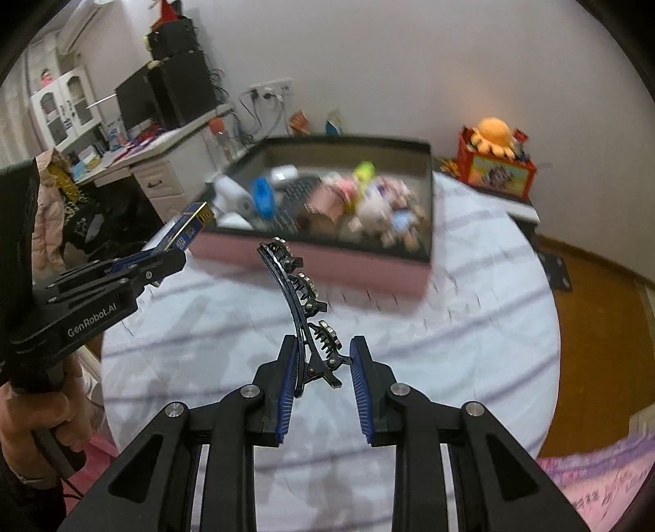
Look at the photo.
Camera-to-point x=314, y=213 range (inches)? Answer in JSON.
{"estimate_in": 9.9}

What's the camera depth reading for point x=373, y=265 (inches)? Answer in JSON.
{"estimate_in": 8.1}

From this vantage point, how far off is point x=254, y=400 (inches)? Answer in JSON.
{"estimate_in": 2.9}

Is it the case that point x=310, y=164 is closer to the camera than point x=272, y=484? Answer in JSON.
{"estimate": false}

